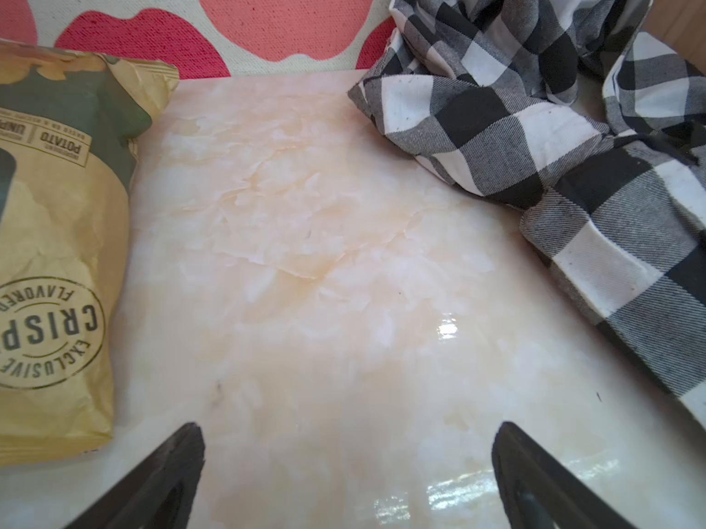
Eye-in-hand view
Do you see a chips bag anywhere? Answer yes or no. Yes
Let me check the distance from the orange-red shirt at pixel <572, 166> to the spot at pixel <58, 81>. No orange-red shirt visible
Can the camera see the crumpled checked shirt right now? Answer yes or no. Yes
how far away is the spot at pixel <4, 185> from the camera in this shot 136 millimetres
